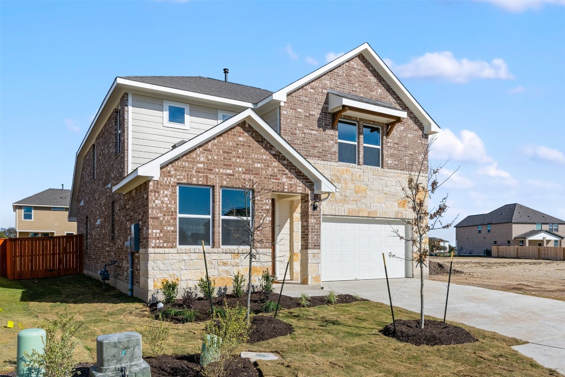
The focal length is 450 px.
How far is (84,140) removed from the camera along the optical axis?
2025 centimetres

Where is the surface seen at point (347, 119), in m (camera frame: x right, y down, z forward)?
(2.46, -2.62, 16.98)

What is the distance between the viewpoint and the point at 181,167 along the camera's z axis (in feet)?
37.9

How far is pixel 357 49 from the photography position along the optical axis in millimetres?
17438

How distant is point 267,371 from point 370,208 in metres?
11.5

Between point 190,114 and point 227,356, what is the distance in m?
10.6

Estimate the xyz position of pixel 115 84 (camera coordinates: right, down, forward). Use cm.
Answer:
(-503, -312, 1353)

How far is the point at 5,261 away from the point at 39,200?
27.3m

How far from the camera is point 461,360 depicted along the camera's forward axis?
23.8 ft

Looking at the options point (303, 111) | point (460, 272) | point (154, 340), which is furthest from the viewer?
point (460, 272)

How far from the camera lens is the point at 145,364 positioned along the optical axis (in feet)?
18.3

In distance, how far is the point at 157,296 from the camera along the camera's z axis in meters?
11.0

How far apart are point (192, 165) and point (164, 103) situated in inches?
155

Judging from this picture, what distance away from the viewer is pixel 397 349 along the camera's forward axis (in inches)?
309

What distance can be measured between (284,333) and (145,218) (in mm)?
4852

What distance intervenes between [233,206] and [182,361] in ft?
20.4

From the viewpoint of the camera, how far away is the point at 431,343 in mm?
8250

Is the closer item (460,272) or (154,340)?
(154,340)

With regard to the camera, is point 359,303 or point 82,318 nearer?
point 82,318

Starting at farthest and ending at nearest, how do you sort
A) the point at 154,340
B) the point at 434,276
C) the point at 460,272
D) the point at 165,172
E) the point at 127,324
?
the point at 460,272 > the point at 434,276 > the point at 165,172 > the point at 127,324 > the point at 154,340

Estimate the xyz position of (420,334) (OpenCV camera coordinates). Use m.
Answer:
(2.61, 2.77, 8.53)

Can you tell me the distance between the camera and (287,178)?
522 inches

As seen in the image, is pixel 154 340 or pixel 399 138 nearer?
pixel 154 340
